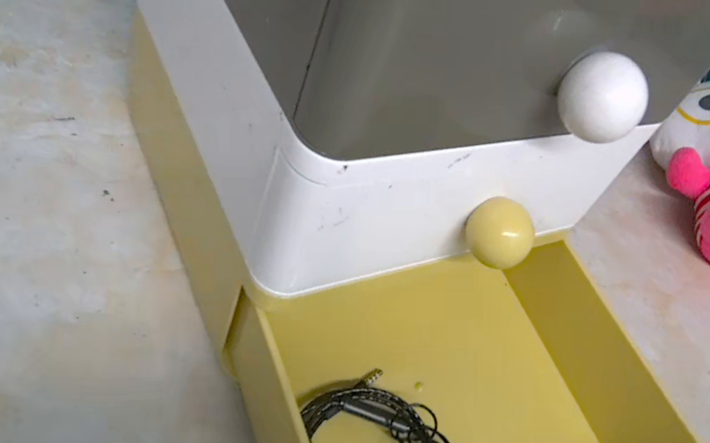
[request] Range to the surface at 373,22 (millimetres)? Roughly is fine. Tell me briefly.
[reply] The depth is 155 mm.
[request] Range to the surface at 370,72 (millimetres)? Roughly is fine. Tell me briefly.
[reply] The depth is 165 mm.
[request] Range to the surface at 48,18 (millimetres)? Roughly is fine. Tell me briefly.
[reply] The depth is 411 mm.
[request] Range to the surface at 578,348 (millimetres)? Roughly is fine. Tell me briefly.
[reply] The depth is 336 mm.
